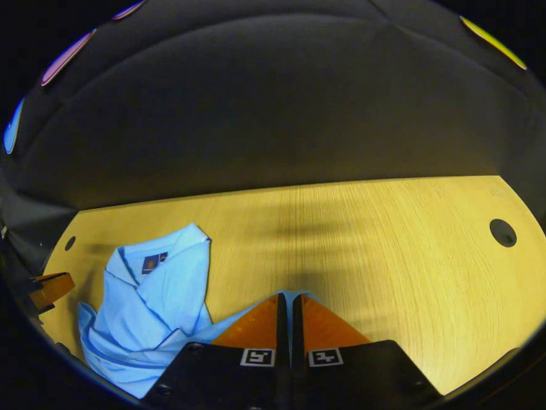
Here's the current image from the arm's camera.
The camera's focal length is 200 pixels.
The point at (134, 209) appears at a camera distance of 33.6 cm.
The point at (198, 190) sits deeper in the scene than the point at (355, 325), by 17.8 cm.
The depth of the point at (147, 276) is 19.8 cm.
From where the picture was taken, the point at (167, 318) is about 15.8 cm away.
The range from the camera to the point at (189, 317) is 16.0 cm.
From where the picture was taken, the point at (208, 138) is about 21.0 cm away.
